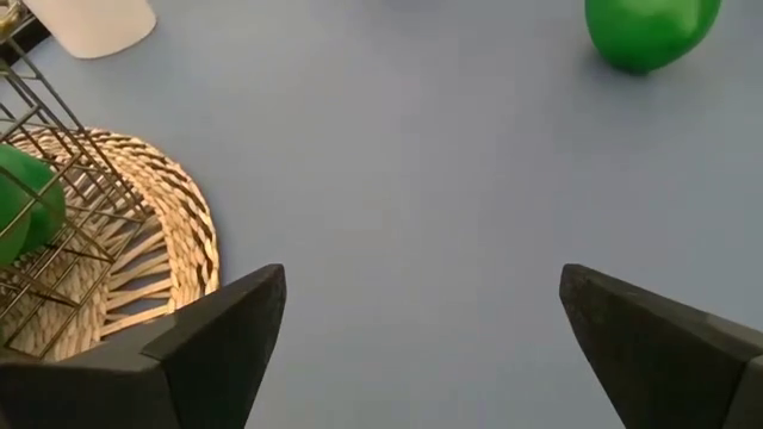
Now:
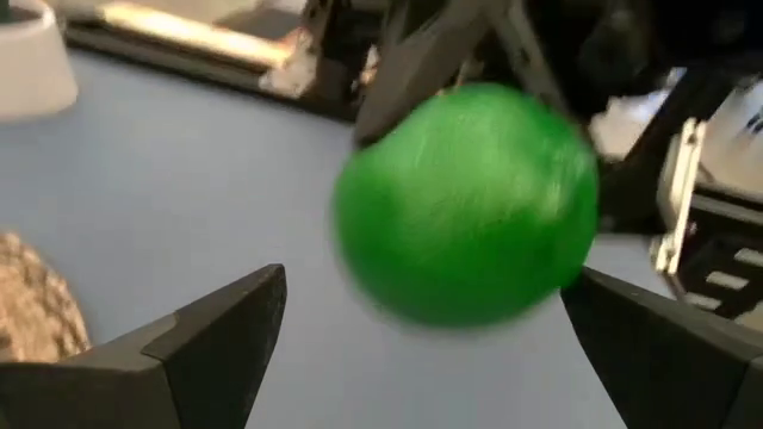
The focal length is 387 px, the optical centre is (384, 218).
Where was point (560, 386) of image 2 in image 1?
[673, 179]
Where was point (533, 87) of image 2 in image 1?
out of view
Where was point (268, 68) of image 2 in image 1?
out of view
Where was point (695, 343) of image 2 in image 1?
on the gripper
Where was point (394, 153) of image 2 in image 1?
moved
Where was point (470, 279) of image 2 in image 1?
moved
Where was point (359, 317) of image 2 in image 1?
[430, 148]
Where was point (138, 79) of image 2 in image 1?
out of view
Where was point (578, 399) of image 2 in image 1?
[698, 188]
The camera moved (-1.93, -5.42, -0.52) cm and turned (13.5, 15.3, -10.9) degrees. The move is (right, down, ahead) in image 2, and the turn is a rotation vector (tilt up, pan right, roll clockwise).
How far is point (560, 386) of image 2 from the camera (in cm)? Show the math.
In image 1: (673, 179)
Lens distortion: small
With the camera's turn undone = (673, 179) rotated by (-13.5, -15.3, 10.9) degrees = (534, 309)
Parallax in y = 309 - 386 = -77 px
Pixels from centre = 309 - 218 = 91 px
Depth = (focal length * move down - pixels from centre * move ahead) / parallax = (387 * (-5.42) - 91 * (-0.52)) / (-77) = (-2097.54 - (-47.32)) / (-77) = -2050.22 / (-77) = 26.6 cm
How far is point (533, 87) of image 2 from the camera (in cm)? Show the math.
In image 1: out of view, so can't triangulate
Depth: about 15.4 cm
